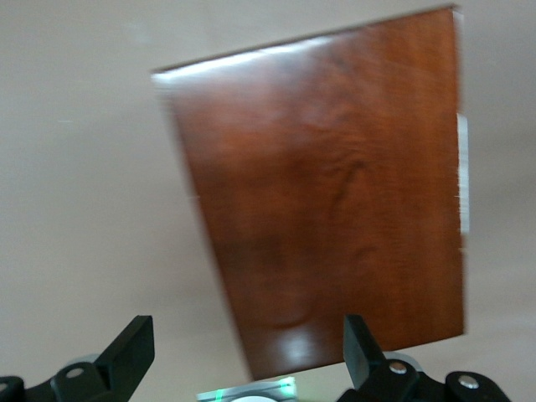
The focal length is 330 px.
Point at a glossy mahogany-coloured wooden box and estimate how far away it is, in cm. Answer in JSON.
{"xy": [319, 140], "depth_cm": 29.2}
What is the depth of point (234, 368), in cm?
62.7
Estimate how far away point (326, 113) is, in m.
0.285
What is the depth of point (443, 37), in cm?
27.2
